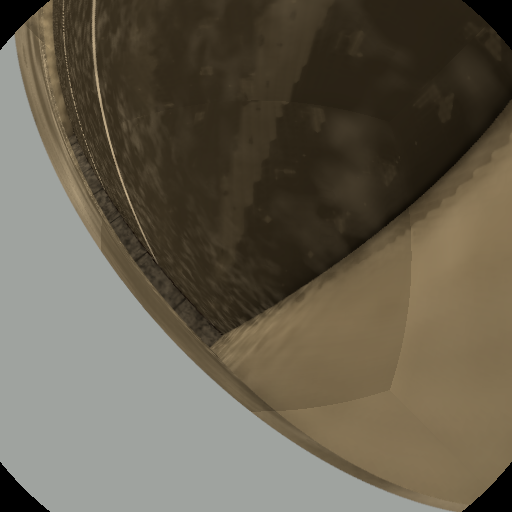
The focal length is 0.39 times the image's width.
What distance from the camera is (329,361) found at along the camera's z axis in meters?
0.047

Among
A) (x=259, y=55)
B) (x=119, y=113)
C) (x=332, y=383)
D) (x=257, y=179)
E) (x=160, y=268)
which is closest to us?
(x=332, y=383)

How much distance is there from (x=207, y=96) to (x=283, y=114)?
0.218ft

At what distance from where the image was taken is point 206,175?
0.573 ft

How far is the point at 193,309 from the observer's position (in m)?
1.066

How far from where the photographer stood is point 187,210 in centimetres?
25.8

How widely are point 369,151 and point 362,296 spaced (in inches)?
2.60

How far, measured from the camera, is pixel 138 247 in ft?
3.712

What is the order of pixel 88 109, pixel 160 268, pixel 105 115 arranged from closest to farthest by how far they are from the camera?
pixel 105 115
pixel 88 109
pixel 160 268

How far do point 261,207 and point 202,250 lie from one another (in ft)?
0.625

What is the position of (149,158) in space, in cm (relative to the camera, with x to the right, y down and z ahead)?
(-15.8, -14.5, 24.0)

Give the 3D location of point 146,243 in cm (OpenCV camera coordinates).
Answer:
(-53.3, -6.1, 86.3)

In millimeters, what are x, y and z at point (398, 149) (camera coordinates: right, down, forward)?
(63, -47, 62)

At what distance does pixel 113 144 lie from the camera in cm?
33.6

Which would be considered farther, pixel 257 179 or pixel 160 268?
pixel 160 268

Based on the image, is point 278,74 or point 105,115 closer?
point 278,74

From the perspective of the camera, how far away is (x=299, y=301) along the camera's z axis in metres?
0.145

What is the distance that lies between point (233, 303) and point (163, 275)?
2.867 ft

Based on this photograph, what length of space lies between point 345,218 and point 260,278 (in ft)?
0.475

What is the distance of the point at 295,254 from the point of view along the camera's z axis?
16.2 centimetres

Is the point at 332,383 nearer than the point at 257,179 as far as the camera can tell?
Yes

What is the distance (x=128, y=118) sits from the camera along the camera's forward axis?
8.15 inches

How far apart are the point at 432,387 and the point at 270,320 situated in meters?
0.176
